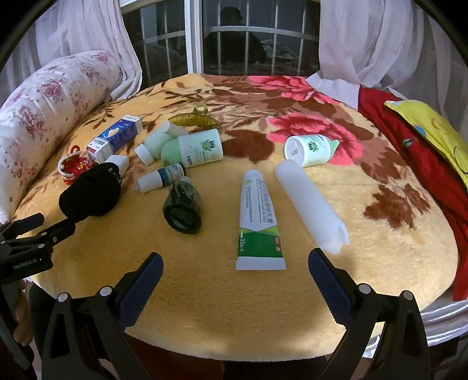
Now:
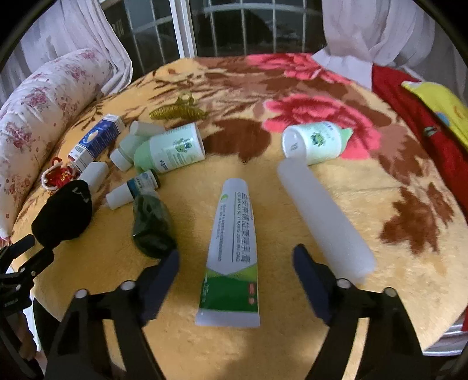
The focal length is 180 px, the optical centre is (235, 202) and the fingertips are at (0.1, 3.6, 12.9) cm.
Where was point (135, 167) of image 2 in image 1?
[162, 160]
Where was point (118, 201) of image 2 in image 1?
[149, 186]
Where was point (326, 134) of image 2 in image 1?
[319, 143]
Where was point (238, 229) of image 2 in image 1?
[262, 202]
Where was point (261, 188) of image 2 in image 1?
[270, 181]
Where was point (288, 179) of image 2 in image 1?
[288, 178]
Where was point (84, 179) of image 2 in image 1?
[115, 163]
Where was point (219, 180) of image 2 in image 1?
[236, 175]
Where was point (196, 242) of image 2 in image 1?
[224, 218]
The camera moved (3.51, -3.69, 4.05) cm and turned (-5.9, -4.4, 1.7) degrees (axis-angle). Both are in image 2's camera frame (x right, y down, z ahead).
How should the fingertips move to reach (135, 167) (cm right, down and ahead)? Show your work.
Match in image 1: (162, 160)
Lens distortion: too large to triangulate
Depth ≈ 19.2 cm
Right of the camera ≈ -12.1 cm
Down from the camera ≈ -4.3 cm
From the fingertips = (right, down, depth) − fingertips = (-12.1, -4.3, 19.2) − (0.1, 3.6, 12.9) = (-12.2, -7.9, 6.3) cm
Between the fingers? no
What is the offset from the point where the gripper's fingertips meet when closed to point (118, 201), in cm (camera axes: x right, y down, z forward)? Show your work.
Match in image 1: (149, 186)
Lens distortion: too large to triangulate
Depth ≈ 16.3 cm
Right of the camera ≈ -12.5 cm
Down from the camera ≈ -0.1 cm
From the fingertips = (right, down, depth) − fingertips = (-12.5, -0.1, 16.3) − (0.1, 3.6, 12.9) = (-12.6, -3.7, 3.4) cm
Between the fingers? no
